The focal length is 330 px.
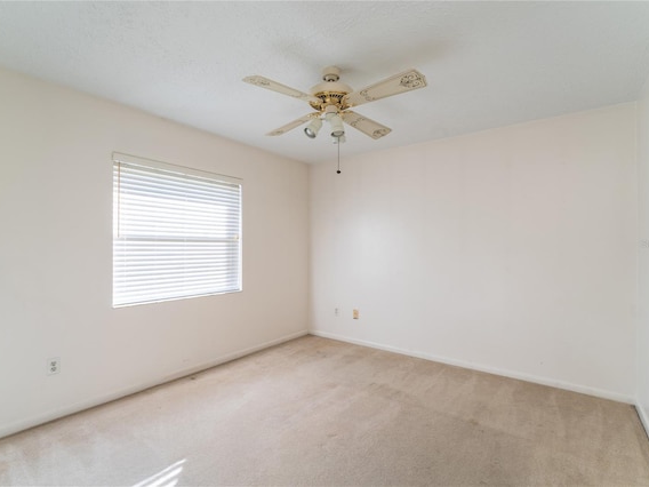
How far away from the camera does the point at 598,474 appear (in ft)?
6.21

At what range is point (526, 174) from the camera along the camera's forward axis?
3214 mm

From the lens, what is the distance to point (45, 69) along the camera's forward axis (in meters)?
2.17

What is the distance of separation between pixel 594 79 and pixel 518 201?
3.81ft

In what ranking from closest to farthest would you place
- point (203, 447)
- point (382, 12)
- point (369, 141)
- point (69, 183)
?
1. point (382, 12)
2. point (203, 447)
3. point (69, 183)
4. point (369, 141)

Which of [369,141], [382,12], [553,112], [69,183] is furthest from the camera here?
[369,141]

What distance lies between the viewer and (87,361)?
2530mm

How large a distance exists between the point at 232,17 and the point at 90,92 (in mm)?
1552

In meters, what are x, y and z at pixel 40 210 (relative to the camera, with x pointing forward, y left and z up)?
(2.31, 2.05, 0.24)

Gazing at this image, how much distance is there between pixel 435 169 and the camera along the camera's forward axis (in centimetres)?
373

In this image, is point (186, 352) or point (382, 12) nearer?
point (382, 12)

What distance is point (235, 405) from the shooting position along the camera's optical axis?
2.62m

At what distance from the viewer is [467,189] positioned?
11.6 ft

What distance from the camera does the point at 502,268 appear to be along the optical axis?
3.34 m

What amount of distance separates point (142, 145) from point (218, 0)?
1.75 metres

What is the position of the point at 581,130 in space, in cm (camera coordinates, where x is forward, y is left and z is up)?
(296, -227, 100)

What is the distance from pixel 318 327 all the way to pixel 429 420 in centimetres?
245

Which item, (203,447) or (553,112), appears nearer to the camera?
(203,447)

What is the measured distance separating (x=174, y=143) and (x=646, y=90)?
386 centimetres

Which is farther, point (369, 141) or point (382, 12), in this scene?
point (369, 141)

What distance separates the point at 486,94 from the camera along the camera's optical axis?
2.60m

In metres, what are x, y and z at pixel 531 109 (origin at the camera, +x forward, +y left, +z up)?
(2.88, -1.79, 1.16)

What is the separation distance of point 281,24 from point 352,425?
259 cm
